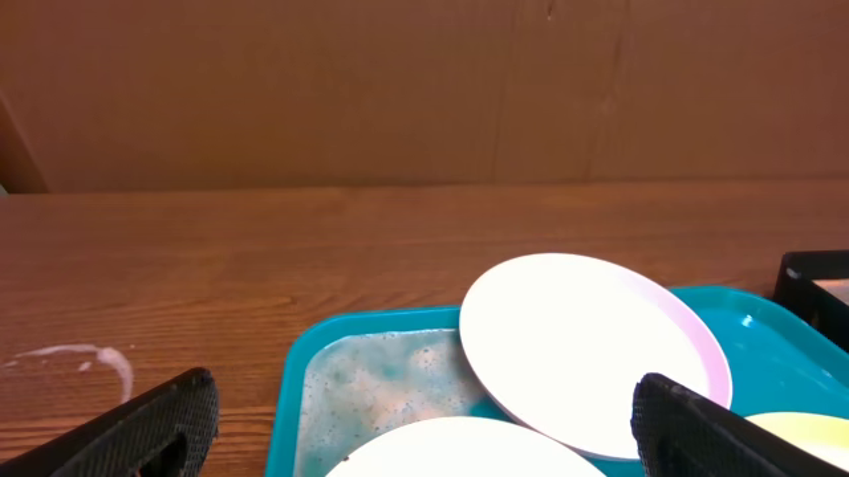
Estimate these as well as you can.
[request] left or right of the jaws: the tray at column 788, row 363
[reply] Right.
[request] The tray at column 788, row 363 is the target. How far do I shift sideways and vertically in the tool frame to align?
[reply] Right 28.0 cm, then down 16.0 cm.
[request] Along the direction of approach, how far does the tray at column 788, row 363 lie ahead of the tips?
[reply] 18.4 cm.
